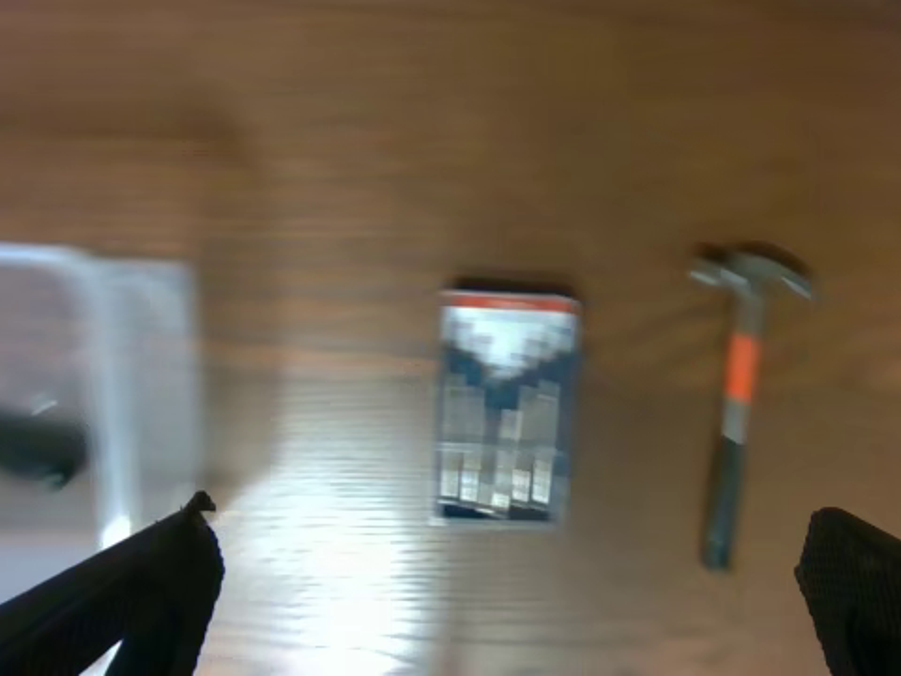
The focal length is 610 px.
Query: If I'm looking through this camera, how far away is the container at pixel (53,335)?
Result: about 32.8 centimeters
Query: Compared with the jaws, is the container at pixel (53,335) on the left or the right?
Result: left
Query: How far apart sideways are the gripper tips and the hammer at pixel (738,269), and in what direction?
Result: 12.4 centimeters to the right
